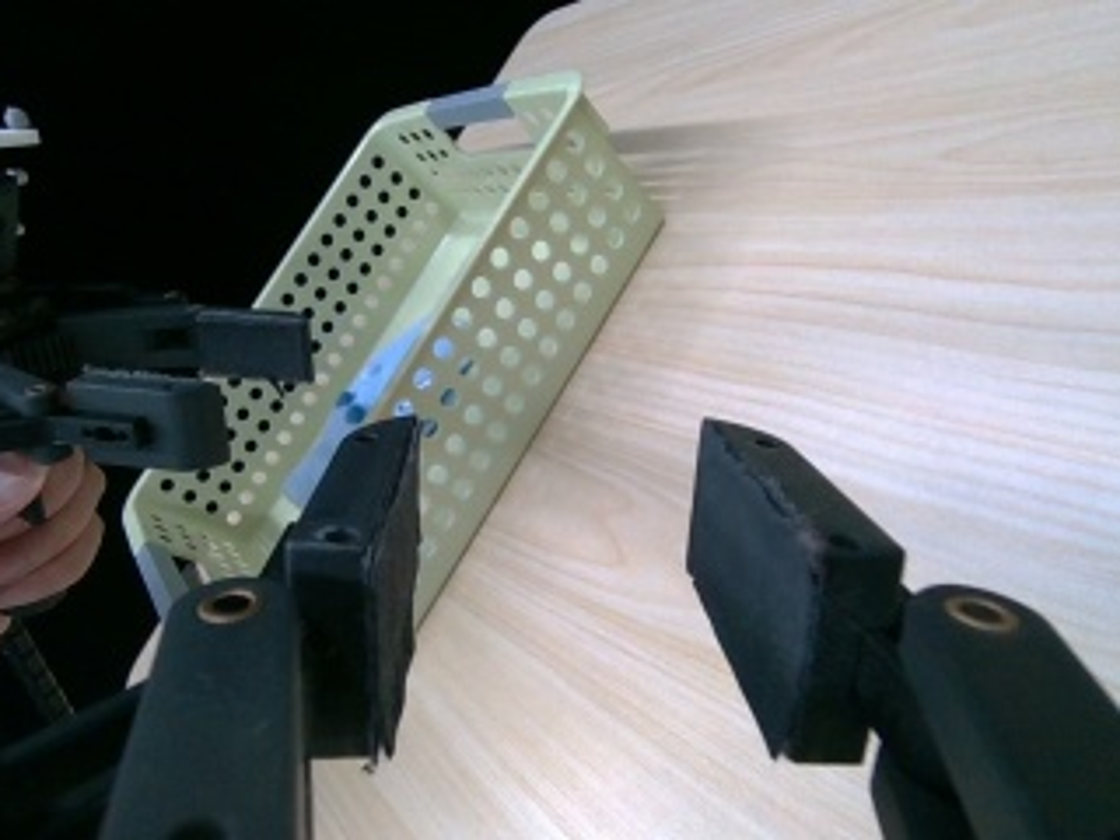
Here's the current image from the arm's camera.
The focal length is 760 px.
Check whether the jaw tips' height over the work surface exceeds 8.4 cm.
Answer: yes
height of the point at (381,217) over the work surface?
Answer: 5.0 cm
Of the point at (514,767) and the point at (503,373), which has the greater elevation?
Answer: the point at (503,373)
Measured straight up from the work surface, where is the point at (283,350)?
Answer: 13.2 cm
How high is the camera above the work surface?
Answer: 22.2 cm
